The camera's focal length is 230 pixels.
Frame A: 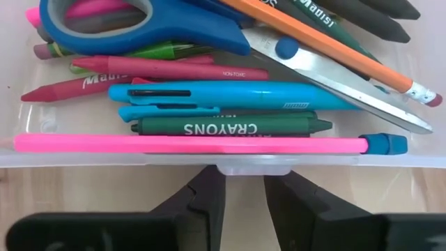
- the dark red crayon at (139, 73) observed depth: 10 cm
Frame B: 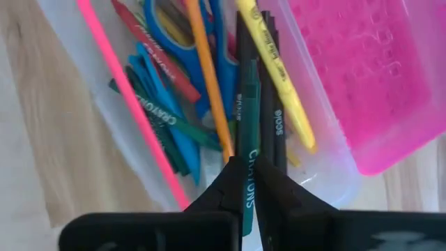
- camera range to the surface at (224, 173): 9 cm
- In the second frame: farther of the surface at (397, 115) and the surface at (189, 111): The surface at (397, 115)
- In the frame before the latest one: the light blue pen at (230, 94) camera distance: 10 cm
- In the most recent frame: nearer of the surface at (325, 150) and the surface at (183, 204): The surface at (183, 204)
